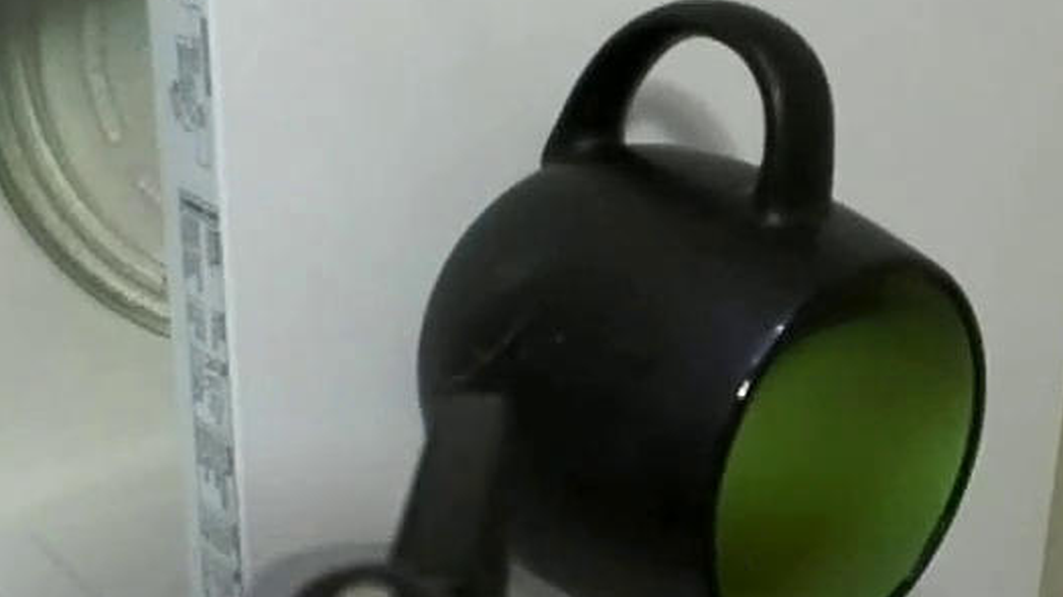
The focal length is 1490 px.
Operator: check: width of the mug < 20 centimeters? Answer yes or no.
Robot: Yes
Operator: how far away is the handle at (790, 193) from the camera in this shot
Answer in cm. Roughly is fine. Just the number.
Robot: 31
